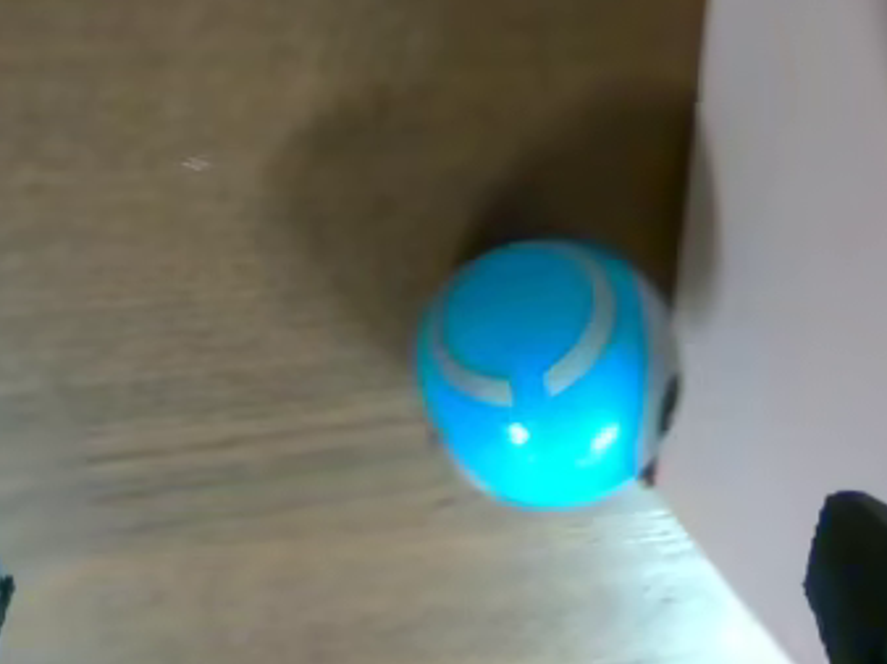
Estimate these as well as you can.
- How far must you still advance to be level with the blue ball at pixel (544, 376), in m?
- About 0.070 m.
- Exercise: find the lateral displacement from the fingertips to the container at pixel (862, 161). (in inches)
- I'd say 3.2 in to the right.
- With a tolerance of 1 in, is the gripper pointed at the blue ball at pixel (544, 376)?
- no
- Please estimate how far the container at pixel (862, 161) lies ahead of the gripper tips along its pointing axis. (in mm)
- Roughly 73 mm ahead of the tips.
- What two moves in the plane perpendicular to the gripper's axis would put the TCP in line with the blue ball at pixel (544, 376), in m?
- Go 0.027 m to the right and 0.027 m down.
